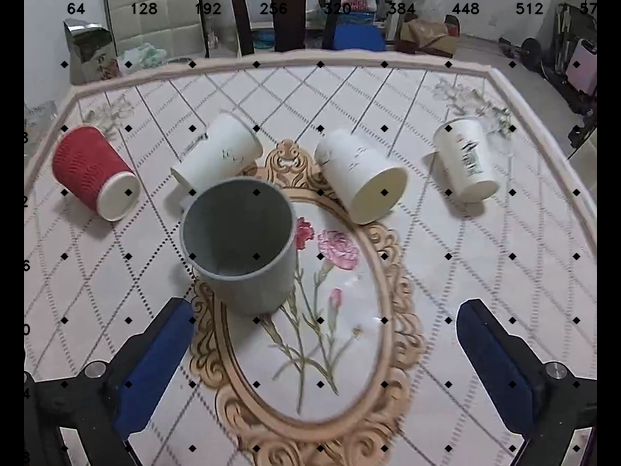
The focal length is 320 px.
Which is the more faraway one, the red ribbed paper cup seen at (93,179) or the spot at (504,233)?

spot at (504,233)

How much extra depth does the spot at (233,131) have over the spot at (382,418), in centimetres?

8.1

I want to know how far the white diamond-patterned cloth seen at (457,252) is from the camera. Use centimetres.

33.3

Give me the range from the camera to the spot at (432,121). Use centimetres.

44.7

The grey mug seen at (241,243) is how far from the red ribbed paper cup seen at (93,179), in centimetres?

18.9

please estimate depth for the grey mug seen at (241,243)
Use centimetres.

29.0

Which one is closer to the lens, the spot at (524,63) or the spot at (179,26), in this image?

spot at (179,26)

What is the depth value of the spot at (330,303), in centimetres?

30.2

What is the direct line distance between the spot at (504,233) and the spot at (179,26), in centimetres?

130.9

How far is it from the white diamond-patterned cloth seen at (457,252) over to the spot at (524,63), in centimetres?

297.7

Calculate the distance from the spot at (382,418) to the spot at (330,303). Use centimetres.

12.2

